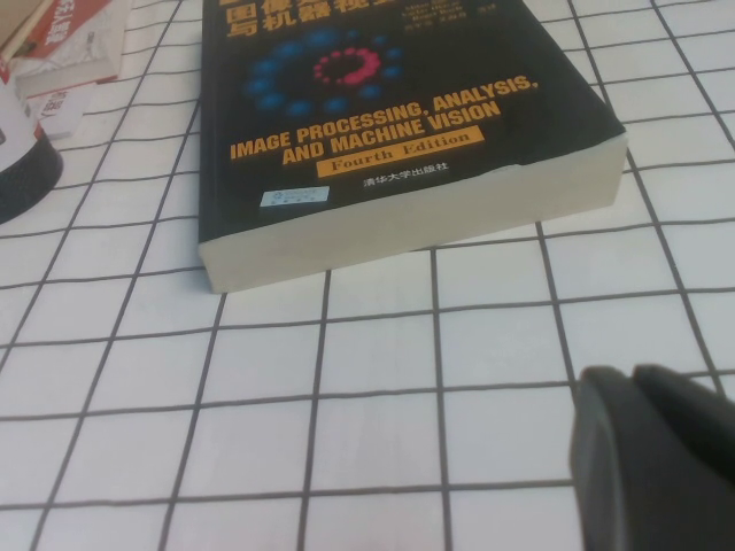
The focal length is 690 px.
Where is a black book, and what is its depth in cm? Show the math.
Position in the image: (373, 129)
Opposite edges: (201, 145), (625, 145)
Span in pixels = 625 - 201 = 424 px
Physical span: about 20.6 cm
Distance = focal length * physical span / span in pixels = 690 * 20.6 / 424 = 33.5 cm
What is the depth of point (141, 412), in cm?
28.4
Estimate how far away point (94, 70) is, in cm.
49.3
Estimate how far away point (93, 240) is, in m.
0.370
